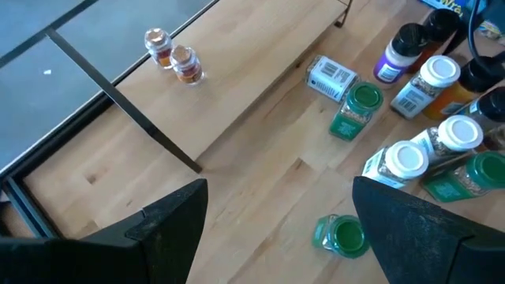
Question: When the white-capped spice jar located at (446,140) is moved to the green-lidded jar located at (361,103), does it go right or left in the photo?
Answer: left

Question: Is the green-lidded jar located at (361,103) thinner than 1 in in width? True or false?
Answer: false

